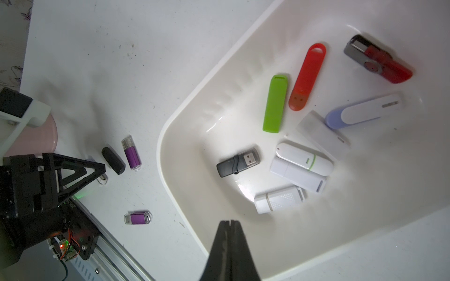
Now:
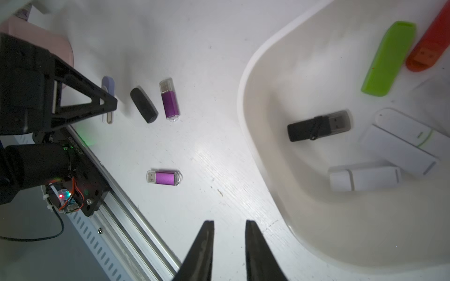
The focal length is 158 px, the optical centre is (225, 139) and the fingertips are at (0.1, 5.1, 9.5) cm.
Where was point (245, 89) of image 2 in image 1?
[160, 157]
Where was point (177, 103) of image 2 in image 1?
[137, 155]
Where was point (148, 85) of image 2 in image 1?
[114, 143]
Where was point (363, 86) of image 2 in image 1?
[263, 126]
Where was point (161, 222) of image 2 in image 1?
[143, 256]
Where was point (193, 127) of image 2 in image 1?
[153, 172]
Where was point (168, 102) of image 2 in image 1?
[131, 156]
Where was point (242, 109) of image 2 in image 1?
[162, 172]
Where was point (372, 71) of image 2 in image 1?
[264, 115]
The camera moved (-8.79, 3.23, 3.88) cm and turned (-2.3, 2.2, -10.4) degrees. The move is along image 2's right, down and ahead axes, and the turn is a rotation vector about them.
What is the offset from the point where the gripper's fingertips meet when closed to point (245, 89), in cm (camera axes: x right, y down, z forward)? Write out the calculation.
Same point in image 1: (160, 157)
Lens distortion: small
With the camera's turn undone = (160, 157) rotated by (2.3, -2.2, 10.4) degrees = (151, 138)
Shift in x = 151 - 245 = -94 px
Pixels from centre = 151 - 225 = -74 px
Depth = (focal length × move right - pixels from centre × move ahead) / shift = (158 × (-8.79) - (-74) × 3.88) / (-94) = (-1388.82 - (-287.12)) / (-94) = -1101.7 / (-94) = 11.7 cm
Right of the camera ≈ 1.5 cm
Down from the camera ≈ -3.5 cm
Offset = (right, down, depth) - fingertips = (1.5, -3.5, 11.7) - (0.1, 5.1, 9.5) = (1.4, -8.6, 2.2) cm
If I closed now, would that point be between the fingertips? no
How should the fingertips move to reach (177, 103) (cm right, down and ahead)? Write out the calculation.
Same point in image 1: (137, 155)
Lens distortion: small
With the camera's turn undone = (137, 155) rotated by (2.3, -2.2, 10.4) degrees = (128, 132)
Shift in x = 128 - 177 = -49 px
Pixels from centre = 128 - 225 = -97 px
Depth = (focal length × move right - pixels from centre × move ahead) / shift = (158 × (-8.79) - (-97) × 3.88) / (-49) = (-1388.82 - (-376.36)) / (-49) = -1012.46 / (-49) = 20.7 cm
Right of the camera ≈ -6.3 cm
Down from the camera ≈ -4.5 cm
Offset = (right, down, depth) - fingertips = (-6.3, -4.5, 20.7) - (0.1, 5.1, 9.5) = (-6.4, -9.6, 11.2) cm
If I closed now, would that point be between the fingertips? no
